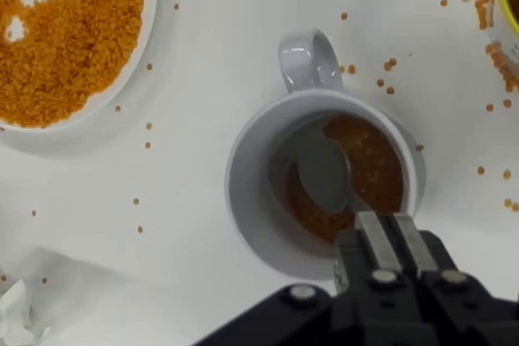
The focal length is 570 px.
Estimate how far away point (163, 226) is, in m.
0.392
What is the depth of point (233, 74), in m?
0.371
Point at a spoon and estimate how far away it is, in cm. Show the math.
Pixel: (323, 166)
Endpoints: (308, 138), (343, 211)
Apparent size = sqrt((343 - 308)^2 + (211 - 138)^2) = 81 px
True size ≈ 4.8 cm
Distance = focal length * true size / apparent size = 570 * 4.8 / 81 = 33.8 cm
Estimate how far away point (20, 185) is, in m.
0.426
